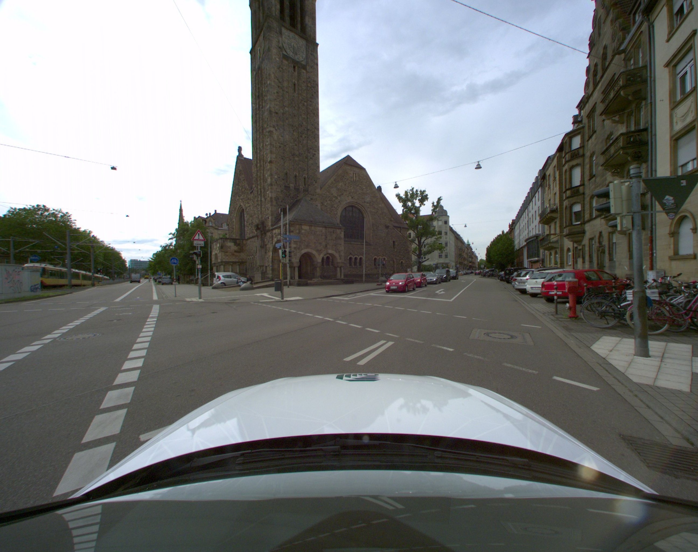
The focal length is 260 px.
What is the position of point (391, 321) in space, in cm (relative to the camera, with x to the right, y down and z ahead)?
(116, 143, 797)

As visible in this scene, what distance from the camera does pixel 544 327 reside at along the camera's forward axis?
22.4 ft

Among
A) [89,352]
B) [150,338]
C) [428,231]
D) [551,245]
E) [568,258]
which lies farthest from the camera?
[428,231]

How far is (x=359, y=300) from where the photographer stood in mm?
14962

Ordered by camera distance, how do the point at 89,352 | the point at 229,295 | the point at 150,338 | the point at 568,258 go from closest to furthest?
the point at 89,352 < the point at 150,338 < the point at 229,295 < the point at 568,258

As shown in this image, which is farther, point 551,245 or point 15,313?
point 551,245

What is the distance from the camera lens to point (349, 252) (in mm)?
41270

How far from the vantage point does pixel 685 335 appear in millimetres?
5516

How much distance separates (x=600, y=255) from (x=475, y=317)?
69.4ft

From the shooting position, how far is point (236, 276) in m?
31.6

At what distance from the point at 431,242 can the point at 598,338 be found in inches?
2643

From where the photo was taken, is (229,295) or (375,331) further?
(229,295)

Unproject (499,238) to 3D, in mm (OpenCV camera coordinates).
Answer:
(42898, -10402, 76794)

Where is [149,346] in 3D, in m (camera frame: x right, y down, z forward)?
(-4.33, 1.51, 5.55)

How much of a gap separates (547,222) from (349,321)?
3998 centimetres

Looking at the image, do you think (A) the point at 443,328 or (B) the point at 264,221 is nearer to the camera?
(A) the point at 443,328

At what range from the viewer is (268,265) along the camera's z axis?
3257cm

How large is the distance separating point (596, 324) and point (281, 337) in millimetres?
7999

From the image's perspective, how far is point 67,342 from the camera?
234 inches

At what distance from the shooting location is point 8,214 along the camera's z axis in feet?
206

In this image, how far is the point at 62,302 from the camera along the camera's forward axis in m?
15.7

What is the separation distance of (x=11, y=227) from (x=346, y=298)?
314 ft

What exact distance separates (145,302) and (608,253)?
32.8 meters
